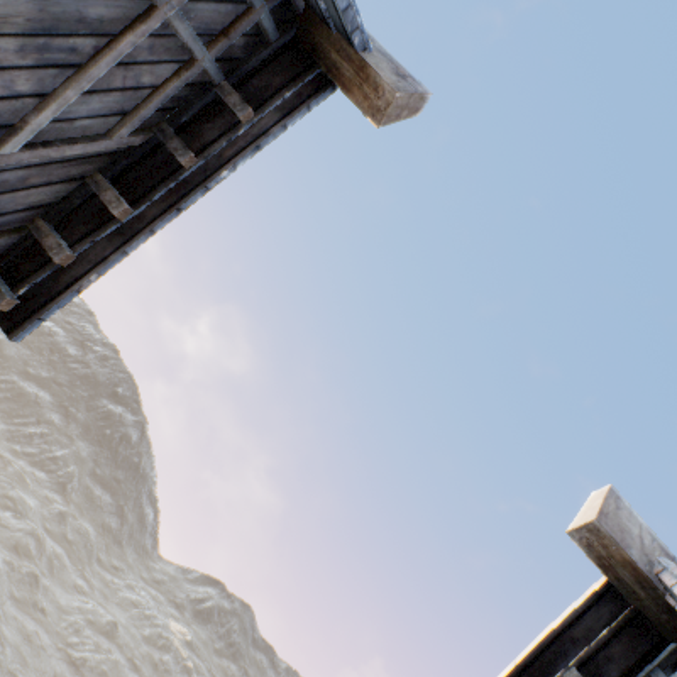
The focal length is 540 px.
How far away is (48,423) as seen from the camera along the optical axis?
82577 mm

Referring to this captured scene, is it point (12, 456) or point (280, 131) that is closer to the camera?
point (280, 131)

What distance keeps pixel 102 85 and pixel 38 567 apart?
210ft

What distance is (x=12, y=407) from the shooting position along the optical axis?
78115 mm

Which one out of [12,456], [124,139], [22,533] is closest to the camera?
[124,139]

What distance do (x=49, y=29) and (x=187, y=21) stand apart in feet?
2.15

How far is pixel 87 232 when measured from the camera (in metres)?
3.29

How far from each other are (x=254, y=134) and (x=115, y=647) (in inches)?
2780

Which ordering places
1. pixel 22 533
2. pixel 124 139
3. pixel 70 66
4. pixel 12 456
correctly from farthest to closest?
1. pixel 12 456
2. pixel 22 533
3. pixel 124 139
4. pixel 70 66

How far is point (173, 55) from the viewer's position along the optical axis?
9.66 feet

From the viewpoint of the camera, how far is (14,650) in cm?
4145

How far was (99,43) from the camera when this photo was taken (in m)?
2.63

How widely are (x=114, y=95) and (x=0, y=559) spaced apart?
57154mm

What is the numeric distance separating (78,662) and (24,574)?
9299 millimetres

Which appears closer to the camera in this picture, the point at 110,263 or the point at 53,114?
the point at 53,114

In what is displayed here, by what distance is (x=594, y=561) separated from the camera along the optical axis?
3.03m

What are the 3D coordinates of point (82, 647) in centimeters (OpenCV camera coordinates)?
(-2384, 2914, 5394)

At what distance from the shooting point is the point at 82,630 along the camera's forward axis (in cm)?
5616

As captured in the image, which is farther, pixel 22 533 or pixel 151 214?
pixel 22 533

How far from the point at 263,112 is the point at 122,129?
785 millimetres

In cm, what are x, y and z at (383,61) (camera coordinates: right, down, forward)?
(28, -164, 318)

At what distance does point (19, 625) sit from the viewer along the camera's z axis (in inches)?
1787

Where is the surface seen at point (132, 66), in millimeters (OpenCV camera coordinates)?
(-1027, -1389, 2849)
